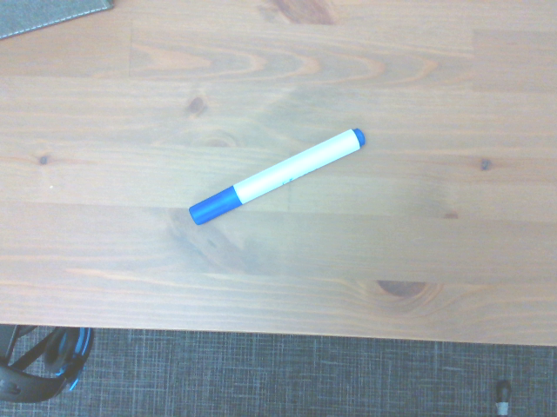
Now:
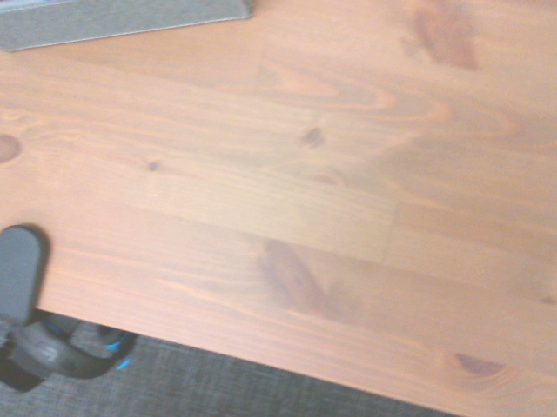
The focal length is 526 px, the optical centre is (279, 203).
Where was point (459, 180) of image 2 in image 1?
[342, 121]
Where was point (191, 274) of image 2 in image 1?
[101, 260]
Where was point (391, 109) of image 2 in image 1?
[267, 66]
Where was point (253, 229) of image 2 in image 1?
[157, 203]
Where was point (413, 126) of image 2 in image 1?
[290, 79]
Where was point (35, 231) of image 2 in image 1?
out of view
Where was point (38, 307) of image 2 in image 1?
out of view
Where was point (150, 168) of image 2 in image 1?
[41, 162]
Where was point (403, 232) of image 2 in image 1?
[300, 179]
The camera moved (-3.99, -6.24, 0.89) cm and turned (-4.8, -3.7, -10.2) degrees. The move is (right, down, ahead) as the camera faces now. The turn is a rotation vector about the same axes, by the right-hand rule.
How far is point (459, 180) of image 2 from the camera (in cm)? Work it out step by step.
Match in image 1: (342, 121)
Lens distortion: small
Without the rotation = (342, 121) rotated by (4.8, 3.7, 10.2) degrees = (396, 90)
Shift in y = 90 - 180 = -90 px
Pixels from centre = 90 - 203 = -113 px
Depth = (focal length * move down - pixels from centre * move ahead) / shift = (526 * (-6.24) - (-113) * 0.89) / (-90) = (-3282.24 - (-100.57)) / (-90) = -3181.67 / (-90) = 35.4 cm
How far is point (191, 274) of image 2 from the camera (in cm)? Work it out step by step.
Match in image 1: (101, 260)
Lens distortion: small
Without the rotation = (101, 260) rotated by (4.8, 3.7, 10.2) degrees = (135, 187)
Shift in y = 187 - 274 = -87 px
Pixels from centre = 187 - 203 = -16 px
Depth = (focal length * move down - pixels from centre * move ahead) / shift = (526 * (-6.24) - (-16) * 0.89) / (-87) = (-3282.24 - (-14.24)) / (-87) = -3268 / (-87) = 37.6 cm
